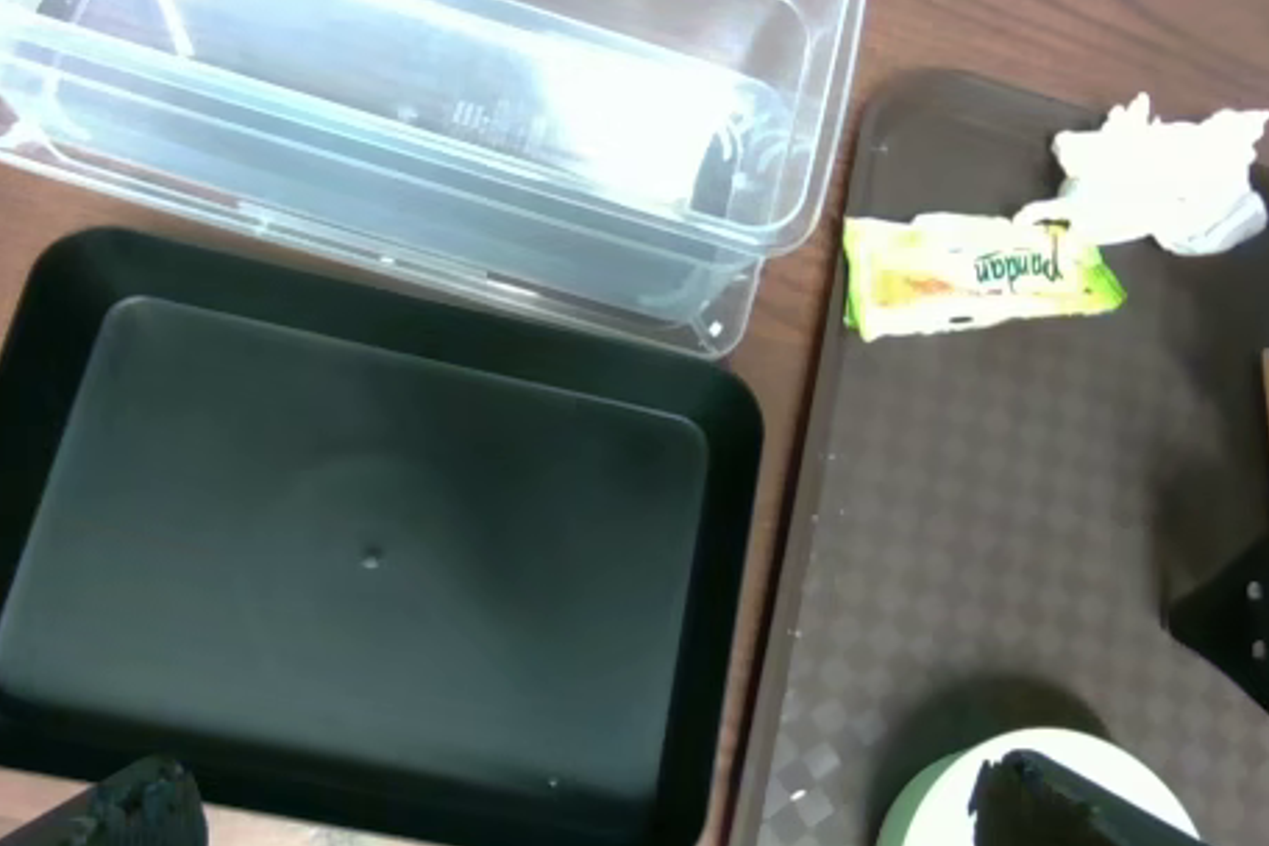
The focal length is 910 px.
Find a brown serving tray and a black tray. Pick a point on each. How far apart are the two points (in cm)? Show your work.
Brown serving tray: at (1036, 482), depth ~ 39.2 cm
Black tray: at (343, 532), depth ~ 34.5 cm
Gap across the image ~ 28.9 cm
Depth gap = 39.2 - 34.5 = 4.7 cm
Total distance = sqrt(gap across the image**2 + depth gap**2) = sqrt(28.9**2 + 4.7**2) = 29.3 cm
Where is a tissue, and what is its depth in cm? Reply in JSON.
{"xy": [1153, 173], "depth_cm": 40.8}
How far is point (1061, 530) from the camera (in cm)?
38.8
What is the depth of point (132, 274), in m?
0.342
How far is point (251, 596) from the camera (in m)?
0.335
